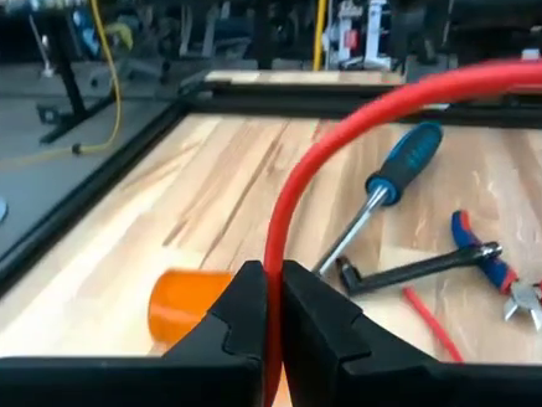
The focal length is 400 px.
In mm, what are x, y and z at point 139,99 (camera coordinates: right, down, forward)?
(-984, -772, 2911)

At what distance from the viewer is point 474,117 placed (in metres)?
0.475

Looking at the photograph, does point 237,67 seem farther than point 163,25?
No

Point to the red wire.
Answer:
[368, 108]

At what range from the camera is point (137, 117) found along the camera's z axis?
263.8 centimetres

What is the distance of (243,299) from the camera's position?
7.8 cm

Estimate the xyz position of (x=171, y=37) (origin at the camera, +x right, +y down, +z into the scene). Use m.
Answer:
(-0.793, -1.314, 3.131)

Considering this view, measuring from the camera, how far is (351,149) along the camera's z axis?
17.89 inches

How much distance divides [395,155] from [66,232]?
12.27 inches

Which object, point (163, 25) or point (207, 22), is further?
point (163, 25)

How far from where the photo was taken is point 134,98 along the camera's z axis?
9.646 ft

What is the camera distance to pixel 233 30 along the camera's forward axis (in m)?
2.673

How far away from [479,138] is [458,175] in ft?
0.277

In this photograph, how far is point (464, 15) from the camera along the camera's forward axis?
0.421 metres

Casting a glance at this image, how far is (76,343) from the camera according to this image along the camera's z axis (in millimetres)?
258

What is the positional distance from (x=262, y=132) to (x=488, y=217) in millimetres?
264

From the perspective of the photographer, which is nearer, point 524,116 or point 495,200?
point 495,200

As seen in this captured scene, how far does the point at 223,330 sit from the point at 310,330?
1.5 centimetres
